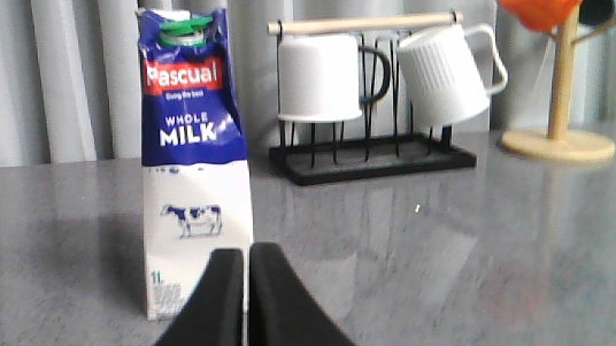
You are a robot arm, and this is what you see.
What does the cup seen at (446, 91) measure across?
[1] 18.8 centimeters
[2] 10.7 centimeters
2
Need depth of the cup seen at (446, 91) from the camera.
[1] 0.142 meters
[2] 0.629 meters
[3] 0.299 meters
2
